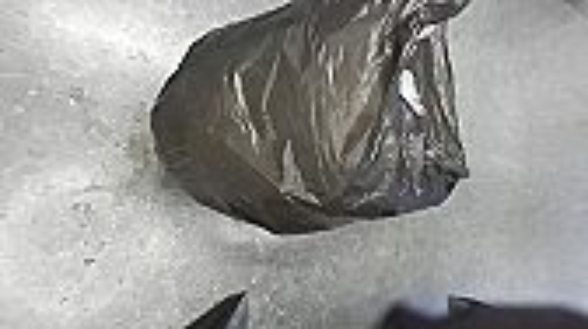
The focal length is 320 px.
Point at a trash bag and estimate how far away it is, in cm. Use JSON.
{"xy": [306, 120], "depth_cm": 25.8}
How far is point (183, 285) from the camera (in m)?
0.427
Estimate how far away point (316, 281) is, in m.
0.515
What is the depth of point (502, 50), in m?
0.831
